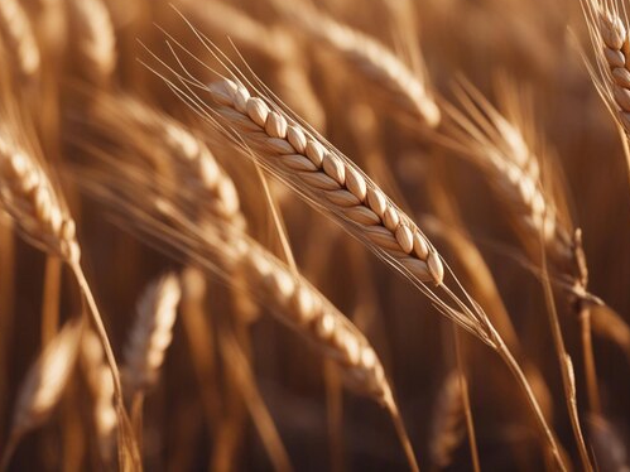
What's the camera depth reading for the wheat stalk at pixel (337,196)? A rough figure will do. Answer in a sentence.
In this image, the depth of the wheat stalk at pixel (337,196) is roughly 36 centimetres.
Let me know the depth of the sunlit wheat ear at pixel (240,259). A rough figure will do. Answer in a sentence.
The estimated depth of the sunlit wheat ear at pixel (240,259) from the camera is 41 centimetres.
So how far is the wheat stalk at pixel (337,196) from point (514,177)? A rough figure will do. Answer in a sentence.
The direct distance between the wheat stalk at pixel (337,196) and point (514,177) works out to 8 centimetres.
